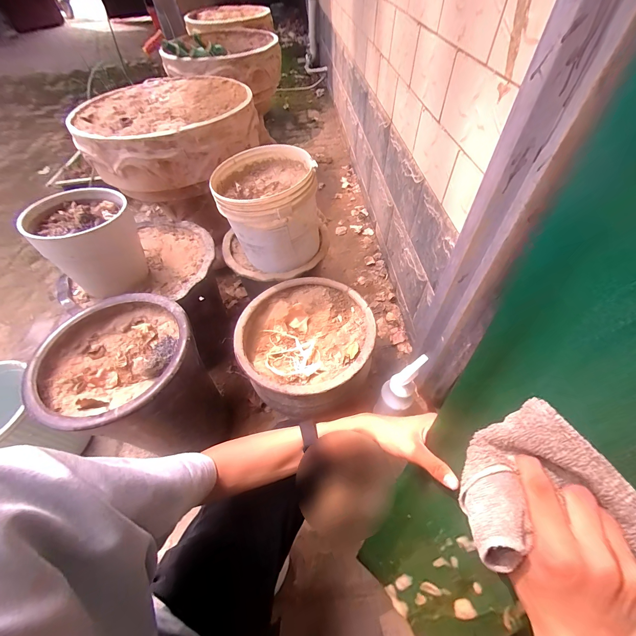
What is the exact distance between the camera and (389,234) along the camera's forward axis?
1.182 meters

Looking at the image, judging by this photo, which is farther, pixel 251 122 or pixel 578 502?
pixel 251 122

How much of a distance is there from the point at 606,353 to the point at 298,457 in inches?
14.45

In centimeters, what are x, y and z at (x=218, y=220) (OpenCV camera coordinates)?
(-35.8, -35.1, 107.0)

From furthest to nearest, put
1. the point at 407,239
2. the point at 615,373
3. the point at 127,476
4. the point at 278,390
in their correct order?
the point at 407,239, the point at 278,390, the point at 127,476, the point at 615,373

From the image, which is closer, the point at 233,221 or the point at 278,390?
the point at 278,390

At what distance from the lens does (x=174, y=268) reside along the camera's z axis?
0.814m

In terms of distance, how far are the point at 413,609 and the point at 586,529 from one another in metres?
0.409

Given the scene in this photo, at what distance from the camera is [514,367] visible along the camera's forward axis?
0.987ft

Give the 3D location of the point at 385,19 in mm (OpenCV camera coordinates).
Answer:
(217, -959, 959)

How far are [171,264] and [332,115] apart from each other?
1.994 m

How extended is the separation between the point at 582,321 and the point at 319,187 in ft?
5.310

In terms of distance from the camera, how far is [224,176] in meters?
0.774

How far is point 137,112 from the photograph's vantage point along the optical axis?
94.9 cm

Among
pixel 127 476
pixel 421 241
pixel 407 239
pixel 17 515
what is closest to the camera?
pixel 17 515

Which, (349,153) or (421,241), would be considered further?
(349,153)

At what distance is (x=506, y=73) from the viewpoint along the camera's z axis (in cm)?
46.5

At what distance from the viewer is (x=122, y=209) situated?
684mm

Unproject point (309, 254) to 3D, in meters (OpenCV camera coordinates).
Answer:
(-0.023, -0.176, 0.830)

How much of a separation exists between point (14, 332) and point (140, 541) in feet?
4.327

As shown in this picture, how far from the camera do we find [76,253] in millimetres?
646

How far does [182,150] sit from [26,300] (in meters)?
1.033

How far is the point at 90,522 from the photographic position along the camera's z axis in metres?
0.246
